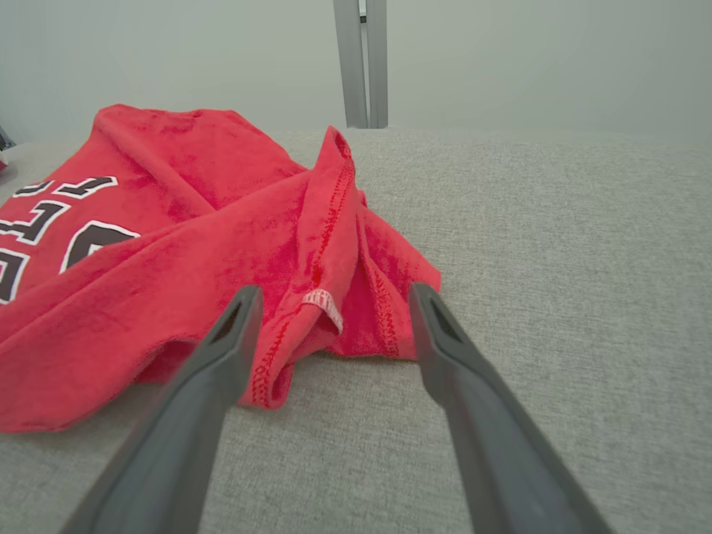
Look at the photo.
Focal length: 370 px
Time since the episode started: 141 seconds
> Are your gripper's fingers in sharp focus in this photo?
No, the fingers look blurry, especially towards the bottom of the photo.
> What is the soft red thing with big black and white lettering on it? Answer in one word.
Garment
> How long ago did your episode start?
141 seconds ago
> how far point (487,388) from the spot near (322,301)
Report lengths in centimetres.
7.3
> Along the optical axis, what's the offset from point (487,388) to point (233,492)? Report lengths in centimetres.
5.5
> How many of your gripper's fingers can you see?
Two fingers
